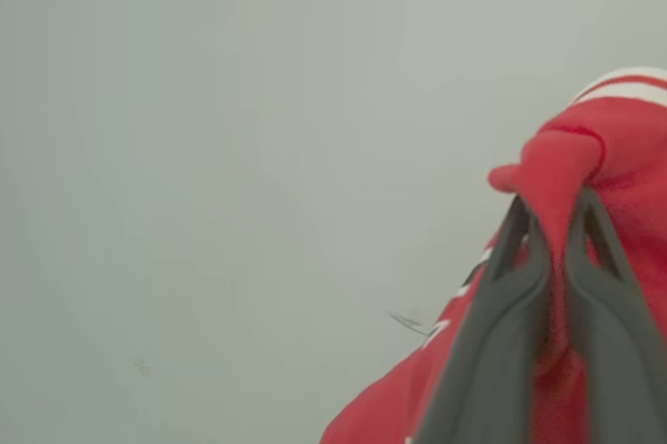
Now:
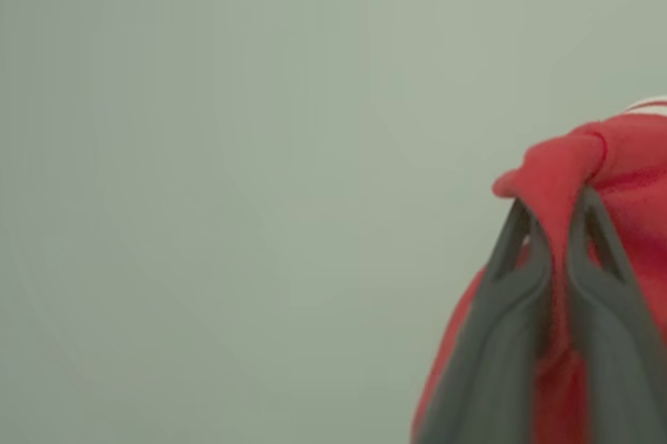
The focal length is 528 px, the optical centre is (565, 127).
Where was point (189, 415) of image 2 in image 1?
[209, 114]
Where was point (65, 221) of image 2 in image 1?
out of view
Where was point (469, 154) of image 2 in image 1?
out of view
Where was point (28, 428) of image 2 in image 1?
[9, 87]
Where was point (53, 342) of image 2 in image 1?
out of view
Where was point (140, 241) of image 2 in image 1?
out of view
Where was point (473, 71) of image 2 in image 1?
out of view
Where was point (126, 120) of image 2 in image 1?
out of view
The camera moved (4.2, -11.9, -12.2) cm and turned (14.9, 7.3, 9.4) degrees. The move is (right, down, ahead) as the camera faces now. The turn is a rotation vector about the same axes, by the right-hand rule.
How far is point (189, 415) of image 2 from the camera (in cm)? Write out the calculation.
Same point in image 1: (209, 114)
Lens distortion: too large to triangulate
Depth ~ 41.6 cm
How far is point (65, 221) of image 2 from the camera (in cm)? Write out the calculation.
Same point in image 1: out of view, so can't triangulate
Depth ~ 35.9 cm
